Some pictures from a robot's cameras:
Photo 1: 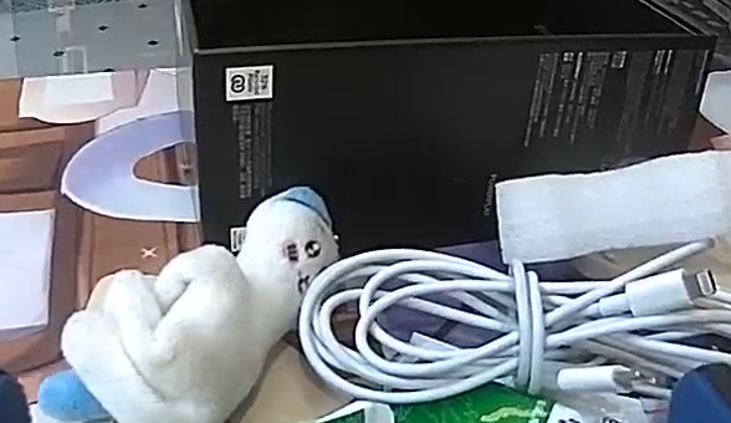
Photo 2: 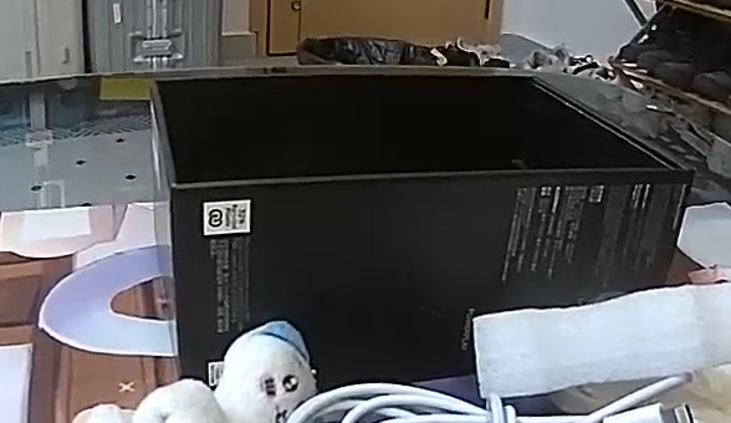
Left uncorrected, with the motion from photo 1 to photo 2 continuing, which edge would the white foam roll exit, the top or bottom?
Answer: Bottom.
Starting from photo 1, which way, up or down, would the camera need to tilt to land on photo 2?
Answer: Up.
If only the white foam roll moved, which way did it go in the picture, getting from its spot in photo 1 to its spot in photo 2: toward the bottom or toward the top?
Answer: Toward the bottom.
